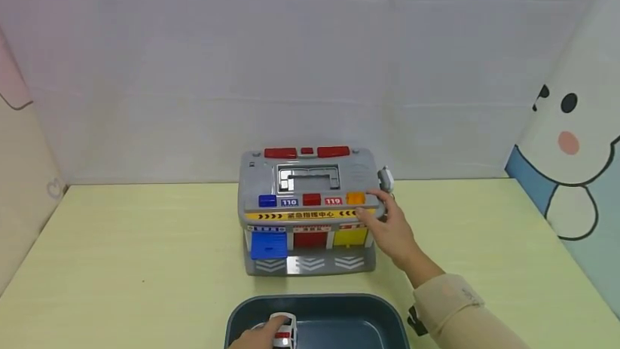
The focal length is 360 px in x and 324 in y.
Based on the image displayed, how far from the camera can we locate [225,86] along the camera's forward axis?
63.2 centimetres

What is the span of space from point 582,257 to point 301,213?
19.15 inches

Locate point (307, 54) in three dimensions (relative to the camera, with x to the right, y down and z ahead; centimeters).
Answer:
(-0.5, -22.5, 62.1)

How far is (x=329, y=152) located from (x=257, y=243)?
8.44 inches

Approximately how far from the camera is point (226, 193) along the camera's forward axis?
825 mm

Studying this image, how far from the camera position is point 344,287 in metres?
0.59

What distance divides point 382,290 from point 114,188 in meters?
0.63

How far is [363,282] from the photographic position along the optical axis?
0.60 meters

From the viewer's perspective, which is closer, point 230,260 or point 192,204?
point 230,260

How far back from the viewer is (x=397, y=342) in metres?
0.50

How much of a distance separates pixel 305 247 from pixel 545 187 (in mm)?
486

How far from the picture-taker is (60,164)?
2.352ft

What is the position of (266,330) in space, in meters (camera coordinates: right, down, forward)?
(-0.054, 0.216, 0.439)

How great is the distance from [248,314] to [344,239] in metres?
0.22

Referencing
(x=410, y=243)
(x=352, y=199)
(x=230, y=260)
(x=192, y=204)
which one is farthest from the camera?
(x=192, y=204)

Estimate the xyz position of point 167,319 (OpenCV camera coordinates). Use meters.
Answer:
(-0.224, 0.252, 0.542)

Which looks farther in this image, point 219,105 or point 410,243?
point 219,105

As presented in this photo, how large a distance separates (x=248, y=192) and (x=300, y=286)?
19.6 cm

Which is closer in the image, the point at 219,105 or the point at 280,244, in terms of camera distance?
the point at 280,244

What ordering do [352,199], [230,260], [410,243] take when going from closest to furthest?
[410,243] < [352,199] < [230,260]

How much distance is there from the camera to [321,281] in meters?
0.61

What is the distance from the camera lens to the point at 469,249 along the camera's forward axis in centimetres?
66.0

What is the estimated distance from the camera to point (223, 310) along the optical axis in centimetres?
55.4
